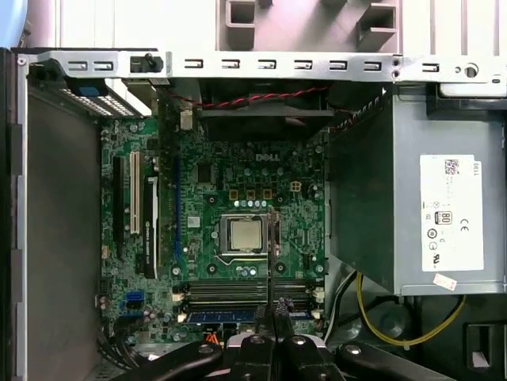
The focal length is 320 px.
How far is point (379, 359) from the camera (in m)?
0.10
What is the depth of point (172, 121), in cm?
31.4
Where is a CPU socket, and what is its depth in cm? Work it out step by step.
Position in the image: (243, 232)
Edges: (243, 213), (243, 255)
Span in the image = 255 - 213 = 42 px
Physical span ~ 4.5 cm
Depth = focal length * physical span / span in the image = 320 * 4.5 / 42 = 34.3 cm
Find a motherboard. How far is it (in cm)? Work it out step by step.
Position in the image: (200, 209)
Edges: (102, 225), (324, 229)
Span in the image = sqrt((324 - 102)**2 + (229 - 225)**2) = 222 px
Physical span ~ 24.4 cm
Depth = focal length * physical span / span in the image = 320 * 24.4 / 222 = 35.2 cm
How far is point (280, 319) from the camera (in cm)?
14.6
